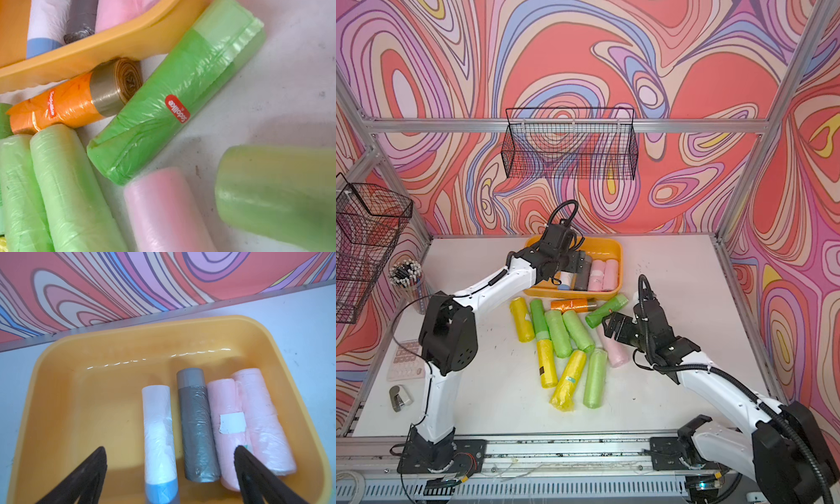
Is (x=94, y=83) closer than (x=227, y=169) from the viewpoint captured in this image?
No

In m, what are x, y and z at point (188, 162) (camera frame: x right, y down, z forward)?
(0.014, 0.028, 0.213)

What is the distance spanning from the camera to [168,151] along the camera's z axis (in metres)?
0.22

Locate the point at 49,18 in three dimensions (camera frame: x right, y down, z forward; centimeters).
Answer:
(-12.9, -10.7, 26.3)

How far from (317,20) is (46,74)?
22.9 cm

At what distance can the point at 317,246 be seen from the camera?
145 millimetres

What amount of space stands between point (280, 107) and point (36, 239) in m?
0.22

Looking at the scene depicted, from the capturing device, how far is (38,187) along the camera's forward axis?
0.753 ft

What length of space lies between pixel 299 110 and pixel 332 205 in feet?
0.23

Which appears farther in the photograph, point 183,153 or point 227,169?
point 183,153

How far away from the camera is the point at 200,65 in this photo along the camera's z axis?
18.3cm

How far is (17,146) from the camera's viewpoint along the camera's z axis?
0.24 meters

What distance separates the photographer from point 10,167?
0.23 meters

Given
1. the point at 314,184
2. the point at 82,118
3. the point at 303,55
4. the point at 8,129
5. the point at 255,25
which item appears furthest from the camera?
the point at 8,129

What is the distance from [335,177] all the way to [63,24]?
26.1 centimetres

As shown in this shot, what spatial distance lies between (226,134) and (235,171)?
52mm

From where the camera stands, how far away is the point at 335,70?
189 millimetres

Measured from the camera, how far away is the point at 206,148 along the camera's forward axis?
0.689 ft

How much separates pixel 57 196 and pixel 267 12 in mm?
213

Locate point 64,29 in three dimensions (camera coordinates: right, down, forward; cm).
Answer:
(-11.2, -9.7, 26.5)

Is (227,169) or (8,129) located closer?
(227,169)

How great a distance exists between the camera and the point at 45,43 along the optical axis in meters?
0.26

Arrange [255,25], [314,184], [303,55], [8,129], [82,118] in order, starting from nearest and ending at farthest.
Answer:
1. [314,184]
2. [255,25]
3. [303,55]
4. [82,118]
5. [8,129]
